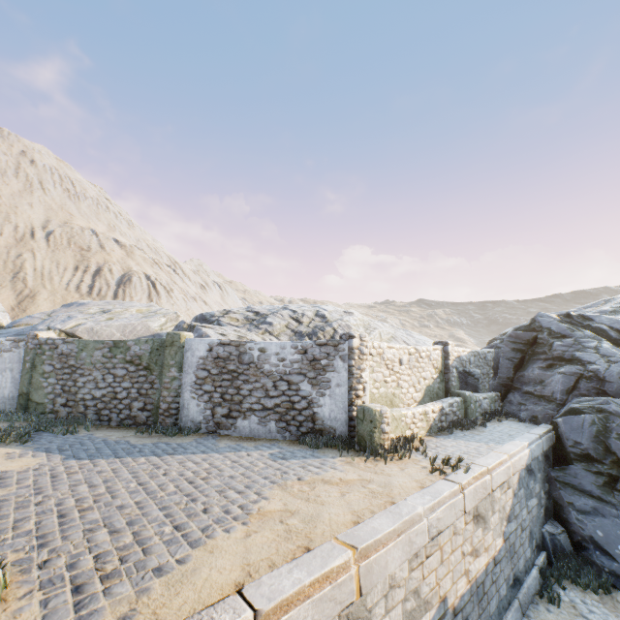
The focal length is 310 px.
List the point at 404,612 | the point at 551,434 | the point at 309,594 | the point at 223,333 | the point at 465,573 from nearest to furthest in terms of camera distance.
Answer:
the point at 309,594 < the point at 404,612 < the point at 465,573 < the point at 551,434 < the point at 223,333

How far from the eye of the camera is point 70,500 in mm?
5297

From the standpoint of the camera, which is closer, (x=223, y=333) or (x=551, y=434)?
(x=551, y=434)

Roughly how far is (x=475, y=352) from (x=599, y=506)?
753 cm

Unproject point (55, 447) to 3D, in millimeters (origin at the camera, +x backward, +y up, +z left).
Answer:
(-8188, -3620, 6716)

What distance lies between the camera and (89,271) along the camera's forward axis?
135 ft

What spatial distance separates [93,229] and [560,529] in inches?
2645

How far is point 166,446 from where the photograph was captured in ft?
27.7

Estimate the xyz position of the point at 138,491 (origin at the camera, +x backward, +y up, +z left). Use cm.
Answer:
(-567, -332, 315)

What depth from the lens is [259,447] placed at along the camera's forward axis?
8.51m

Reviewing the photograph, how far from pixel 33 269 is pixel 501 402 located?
161 feet

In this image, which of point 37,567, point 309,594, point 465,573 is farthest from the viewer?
point 465,573

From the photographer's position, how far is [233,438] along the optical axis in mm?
9336

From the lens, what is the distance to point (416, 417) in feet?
31.8

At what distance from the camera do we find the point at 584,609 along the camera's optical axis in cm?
730

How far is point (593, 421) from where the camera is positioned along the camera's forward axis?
9.87 m

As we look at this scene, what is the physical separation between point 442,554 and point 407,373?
20.8 ft

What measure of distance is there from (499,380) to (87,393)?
17.6 meters

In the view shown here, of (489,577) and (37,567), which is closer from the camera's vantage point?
(37,567)

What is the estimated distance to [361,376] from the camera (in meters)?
9.17

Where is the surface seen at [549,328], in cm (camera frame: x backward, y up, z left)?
(-1371, -84, -1060)

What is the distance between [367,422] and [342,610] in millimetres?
4752

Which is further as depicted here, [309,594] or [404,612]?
[404,612]
